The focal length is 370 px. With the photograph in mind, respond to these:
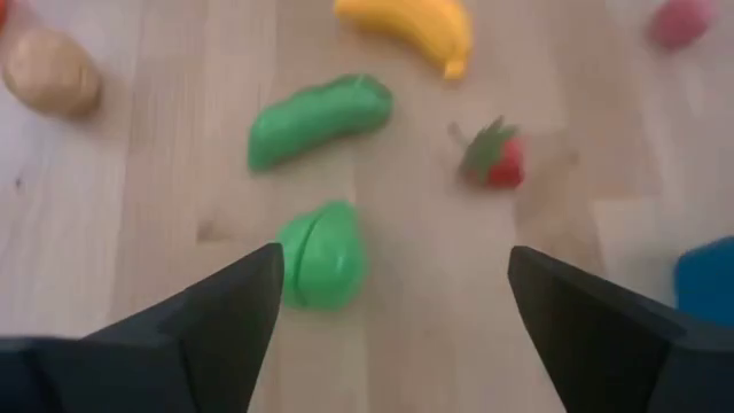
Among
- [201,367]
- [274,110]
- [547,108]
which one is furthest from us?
[547,108]

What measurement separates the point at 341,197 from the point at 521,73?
14.7cm

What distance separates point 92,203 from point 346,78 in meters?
0.171

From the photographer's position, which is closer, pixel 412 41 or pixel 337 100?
pixel 337 100

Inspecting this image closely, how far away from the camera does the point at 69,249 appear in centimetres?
21.6

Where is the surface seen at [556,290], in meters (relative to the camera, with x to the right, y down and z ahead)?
(0.045, 0.020, 0.087)

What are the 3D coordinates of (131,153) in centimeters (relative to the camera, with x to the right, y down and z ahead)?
(-14.7, -3.2, 23.2)

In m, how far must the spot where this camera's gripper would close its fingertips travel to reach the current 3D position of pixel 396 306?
0.105

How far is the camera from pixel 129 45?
10.02 inches

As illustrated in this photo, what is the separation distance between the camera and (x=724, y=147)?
9.18 inches

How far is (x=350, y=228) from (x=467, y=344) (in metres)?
0.091

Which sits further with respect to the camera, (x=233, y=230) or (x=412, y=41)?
(x=412, y=41)

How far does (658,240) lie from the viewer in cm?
21.7

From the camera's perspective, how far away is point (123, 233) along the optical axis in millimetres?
218

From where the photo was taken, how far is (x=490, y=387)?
0.641 ft

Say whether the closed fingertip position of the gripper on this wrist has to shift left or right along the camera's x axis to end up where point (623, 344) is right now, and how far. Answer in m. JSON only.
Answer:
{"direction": "right", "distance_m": 0.037}

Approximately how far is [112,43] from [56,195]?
0.111 meters

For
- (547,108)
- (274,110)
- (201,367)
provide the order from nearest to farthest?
1. (201,367)
2. (274,110)
3. (547,108)

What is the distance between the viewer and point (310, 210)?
22.2cm

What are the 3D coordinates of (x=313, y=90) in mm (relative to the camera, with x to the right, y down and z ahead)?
(-30, -66, 216)

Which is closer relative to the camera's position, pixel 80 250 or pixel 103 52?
pixel 80 250

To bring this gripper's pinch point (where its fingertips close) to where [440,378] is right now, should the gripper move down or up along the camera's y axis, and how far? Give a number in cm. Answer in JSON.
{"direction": "down", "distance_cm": 7.4}

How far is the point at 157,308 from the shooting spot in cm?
6.6

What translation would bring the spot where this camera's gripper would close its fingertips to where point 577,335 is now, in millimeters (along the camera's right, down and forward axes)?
(36, 10, -29)

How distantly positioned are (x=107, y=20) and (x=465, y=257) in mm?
292

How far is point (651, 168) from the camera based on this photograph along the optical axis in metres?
0.229

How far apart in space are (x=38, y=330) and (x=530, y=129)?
0.311 metres
